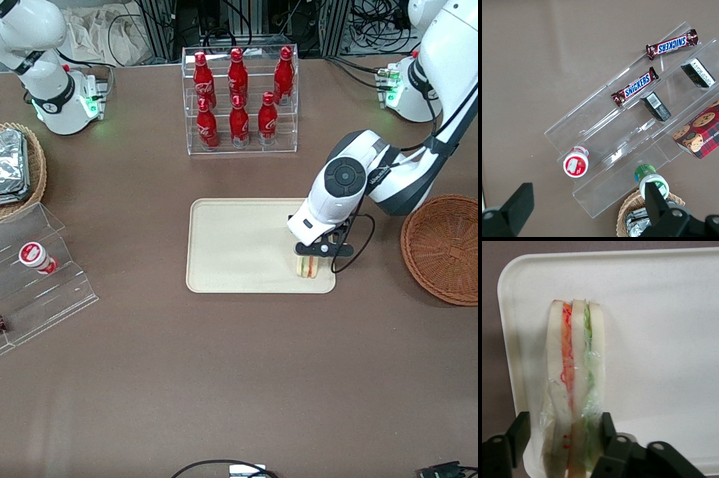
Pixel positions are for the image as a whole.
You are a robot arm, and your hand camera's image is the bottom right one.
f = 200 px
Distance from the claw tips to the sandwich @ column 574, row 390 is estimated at 4 cm.
